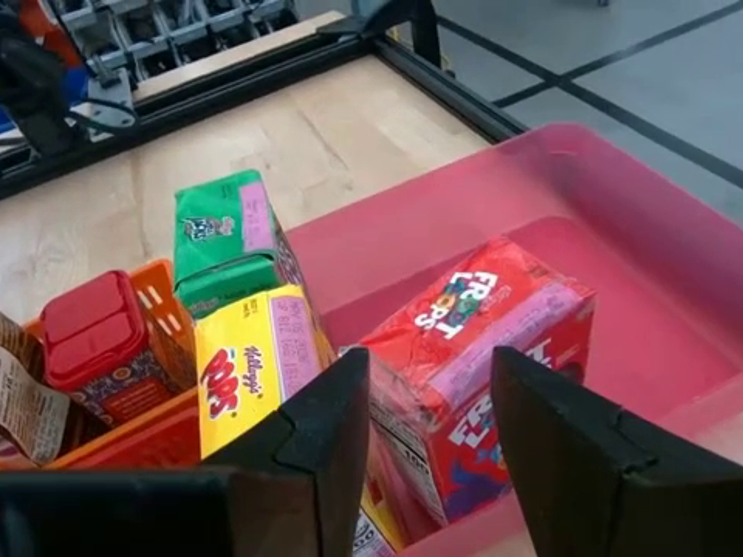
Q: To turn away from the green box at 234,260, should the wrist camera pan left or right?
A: right
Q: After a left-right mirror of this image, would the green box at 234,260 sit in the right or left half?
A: right
